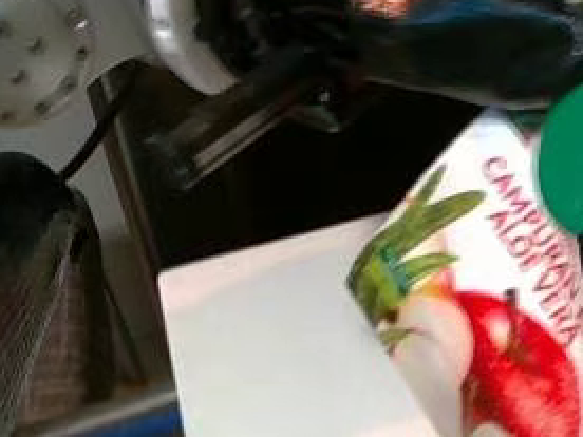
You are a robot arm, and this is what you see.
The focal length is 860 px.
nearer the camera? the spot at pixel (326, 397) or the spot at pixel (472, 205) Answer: spot at pixel (472, 205)
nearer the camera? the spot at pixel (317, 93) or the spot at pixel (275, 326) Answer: spot at pixel (317, 93)
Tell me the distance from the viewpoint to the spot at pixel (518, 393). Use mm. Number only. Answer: 190
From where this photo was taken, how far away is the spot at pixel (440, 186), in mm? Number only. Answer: 204
